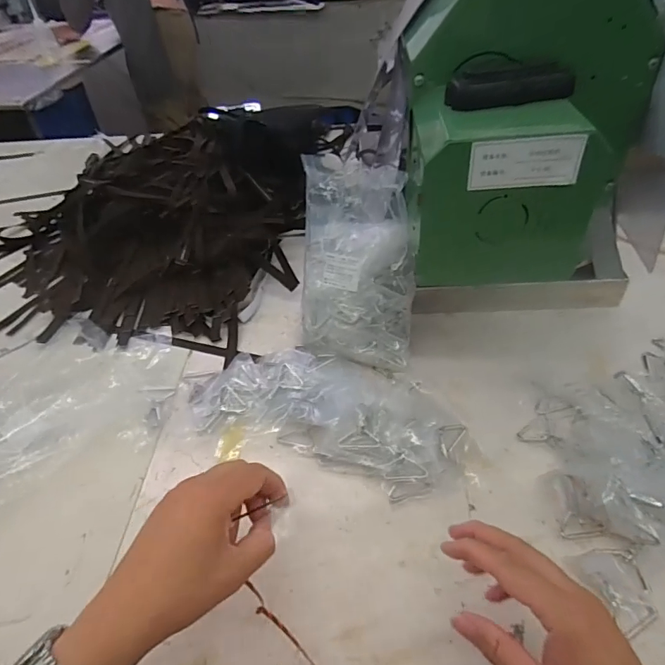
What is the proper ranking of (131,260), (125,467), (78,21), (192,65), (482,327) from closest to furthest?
(125,467)
(482,327)
(131,260)
(78,21)
(192,65)

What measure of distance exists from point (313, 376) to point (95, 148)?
1.036 metres

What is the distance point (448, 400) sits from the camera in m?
0.544

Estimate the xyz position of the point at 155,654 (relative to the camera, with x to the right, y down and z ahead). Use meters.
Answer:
(-0.148, 0.269, 0.375)

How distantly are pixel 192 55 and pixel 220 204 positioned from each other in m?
1.603

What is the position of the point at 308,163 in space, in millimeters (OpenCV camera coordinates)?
(-31, -214, 569)

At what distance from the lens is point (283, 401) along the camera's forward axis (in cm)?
54.1

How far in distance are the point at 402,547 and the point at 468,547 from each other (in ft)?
0.356

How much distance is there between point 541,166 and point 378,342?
28.1 cm

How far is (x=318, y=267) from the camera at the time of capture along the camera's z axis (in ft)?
1.860

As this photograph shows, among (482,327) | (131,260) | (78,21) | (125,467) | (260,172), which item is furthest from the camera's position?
(78,21)

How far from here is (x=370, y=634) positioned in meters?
0.383

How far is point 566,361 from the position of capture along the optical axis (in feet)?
1.928

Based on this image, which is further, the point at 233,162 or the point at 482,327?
the point at 233,162

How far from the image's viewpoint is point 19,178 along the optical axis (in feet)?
3.837

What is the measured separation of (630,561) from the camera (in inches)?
15.82

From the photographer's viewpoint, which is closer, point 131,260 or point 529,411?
point 529,411

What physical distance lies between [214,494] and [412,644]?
8.33 inches

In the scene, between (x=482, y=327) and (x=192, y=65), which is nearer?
(x=482, y=327)

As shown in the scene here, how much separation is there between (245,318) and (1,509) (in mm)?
367

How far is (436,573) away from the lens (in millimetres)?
410

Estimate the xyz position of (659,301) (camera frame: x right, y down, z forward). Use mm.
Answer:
(459, -43, 630)

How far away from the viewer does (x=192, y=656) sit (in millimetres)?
376
